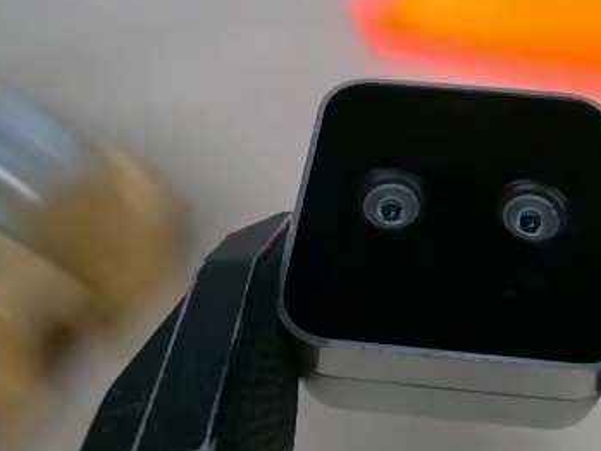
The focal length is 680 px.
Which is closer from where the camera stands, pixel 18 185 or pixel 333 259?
pixel 333 259

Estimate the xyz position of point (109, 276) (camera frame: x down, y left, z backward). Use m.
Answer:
(0.013, 0.048, -0.180)

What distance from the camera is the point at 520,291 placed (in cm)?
7.9

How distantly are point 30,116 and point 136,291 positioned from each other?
2.59 inches

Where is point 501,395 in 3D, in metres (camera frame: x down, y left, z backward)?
(0.021, -0.025, -0.085)

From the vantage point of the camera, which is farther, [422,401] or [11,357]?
[11,357]

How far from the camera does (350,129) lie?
0.093m

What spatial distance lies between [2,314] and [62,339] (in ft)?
0.052

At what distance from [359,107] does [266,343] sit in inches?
1.43

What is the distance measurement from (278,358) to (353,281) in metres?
0.013

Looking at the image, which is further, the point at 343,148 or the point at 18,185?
the point at 18,185

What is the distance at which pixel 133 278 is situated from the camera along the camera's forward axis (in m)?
0.181

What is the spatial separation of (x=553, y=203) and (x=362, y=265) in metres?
0.026

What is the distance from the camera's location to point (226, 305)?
0.073 metres

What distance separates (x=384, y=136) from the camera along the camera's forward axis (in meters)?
0.092

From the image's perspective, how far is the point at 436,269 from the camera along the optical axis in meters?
0.082

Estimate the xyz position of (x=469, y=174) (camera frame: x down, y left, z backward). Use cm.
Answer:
(-0.7, -2.2, -8.7)

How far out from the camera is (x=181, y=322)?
7.3 cm

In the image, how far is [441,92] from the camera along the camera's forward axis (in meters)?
0.094

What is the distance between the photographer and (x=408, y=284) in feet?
0.268
